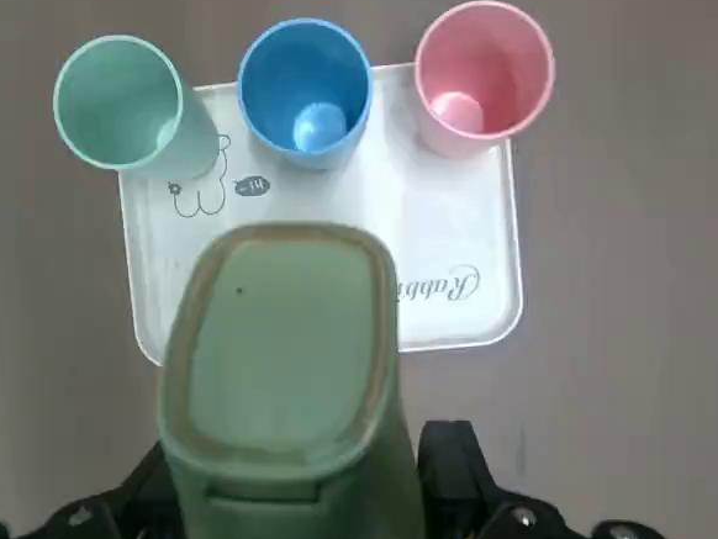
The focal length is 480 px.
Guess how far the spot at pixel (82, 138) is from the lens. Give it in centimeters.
Around 29.1 centimeters.
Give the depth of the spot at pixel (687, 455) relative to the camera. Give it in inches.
Around 14.7 inches.
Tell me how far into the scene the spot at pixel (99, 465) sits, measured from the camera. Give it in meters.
Around 0.390 meters.
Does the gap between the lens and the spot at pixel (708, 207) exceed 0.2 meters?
Yep.
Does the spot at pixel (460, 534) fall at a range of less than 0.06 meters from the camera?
Nope.
